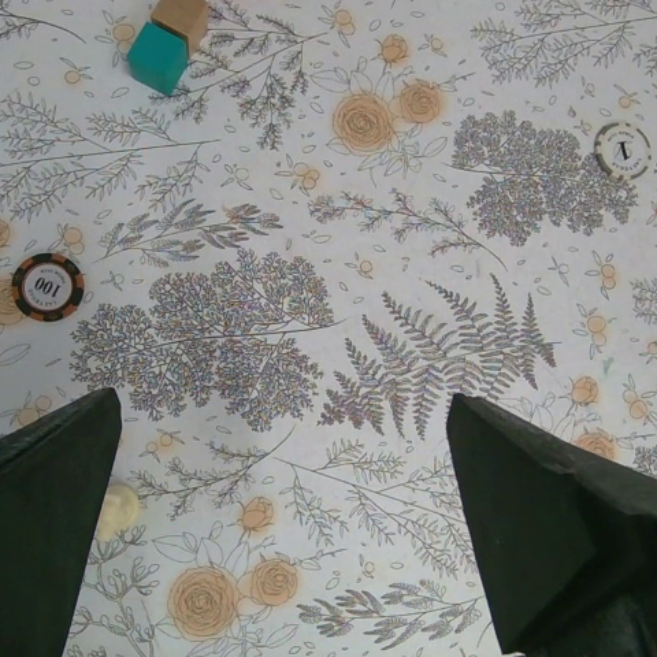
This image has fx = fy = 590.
Input: The round token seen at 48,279 is fixed in place; which horizontal direction should the teal cube seen at 158,55 be shifted to reach it?
1: left
2: right
Output: 1: left
Input: is the round token down or up from the teal cube seen at 158,55 in the frame
1: up
2: down
Output: 2: down
